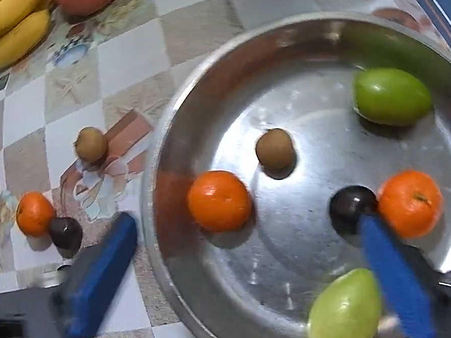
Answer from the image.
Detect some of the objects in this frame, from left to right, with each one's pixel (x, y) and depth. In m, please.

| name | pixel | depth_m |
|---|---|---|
| dark purple fruit | [65, 233] | 0.188 |
| brown longan | [275, 151] | 0.182 |
| dark purple fruit | [347, 205] | 0.163 |
| green oval fruit | [389, 96] | 0.173 |

